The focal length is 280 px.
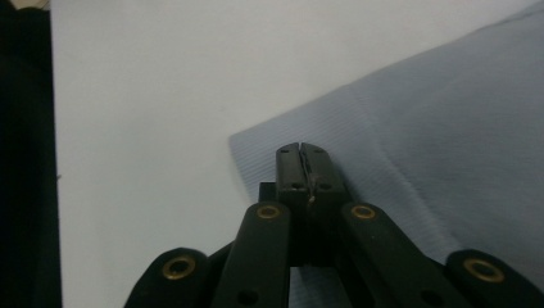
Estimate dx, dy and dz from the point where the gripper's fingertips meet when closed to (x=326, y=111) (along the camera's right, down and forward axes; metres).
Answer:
(0.014, -0.024, 0.004)

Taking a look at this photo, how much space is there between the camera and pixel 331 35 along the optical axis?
145mm

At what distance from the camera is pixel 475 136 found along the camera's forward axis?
0.318 feet

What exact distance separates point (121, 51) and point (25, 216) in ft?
0.342

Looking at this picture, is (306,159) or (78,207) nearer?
(306,159)

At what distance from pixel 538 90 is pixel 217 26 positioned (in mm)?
150

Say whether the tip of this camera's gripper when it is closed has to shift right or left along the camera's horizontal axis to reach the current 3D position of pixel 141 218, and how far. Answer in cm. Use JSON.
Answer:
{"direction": "left", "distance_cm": 6.9}

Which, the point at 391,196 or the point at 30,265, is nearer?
the point at 391,196

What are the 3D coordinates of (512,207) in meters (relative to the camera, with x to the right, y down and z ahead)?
(0.078, 0.017, 0.090)

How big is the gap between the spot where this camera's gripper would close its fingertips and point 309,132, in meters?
0.017

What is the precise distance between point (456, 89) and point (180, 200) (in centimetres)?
12.4

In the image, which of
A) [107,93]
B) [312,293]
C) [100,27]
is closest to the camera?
[312,293]

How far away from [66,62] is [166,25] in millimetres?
69

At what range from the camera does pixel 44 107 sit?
0.169 metres

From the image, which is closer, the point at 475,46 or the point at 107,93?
the point at 475,46

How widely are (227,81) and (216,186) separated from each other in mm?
57

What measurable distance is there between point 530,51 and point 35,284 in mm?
241

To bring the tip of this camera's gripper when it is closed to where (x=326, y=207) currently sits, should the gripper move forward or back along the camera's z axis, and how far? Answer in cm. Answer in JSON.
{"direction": "back", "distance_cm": 3.2}

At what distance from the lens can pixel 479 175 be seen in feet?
0.309

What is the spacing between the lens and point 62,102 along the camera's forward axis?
164 mm

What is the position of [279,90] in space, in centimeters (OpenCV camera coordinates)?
(0.4, -3.2, 14.0)

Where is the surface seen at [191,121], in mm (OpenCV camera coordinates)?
(-41, -17, 143)

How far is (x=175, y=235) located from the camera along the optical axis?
12.3cm

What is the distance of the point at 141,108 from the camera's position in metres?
0.152

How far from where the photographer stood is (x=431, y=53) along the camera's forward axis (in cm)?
13.1

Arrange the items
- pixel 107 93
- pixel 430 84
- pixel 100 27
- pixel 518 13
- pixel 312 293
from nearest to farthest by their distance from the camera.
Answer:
pixel 312 293 → pixel 430 84 → pixel 518 13 → pixel 107 93 → pixel 100 27

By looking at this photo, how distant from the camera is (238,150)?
122 mm
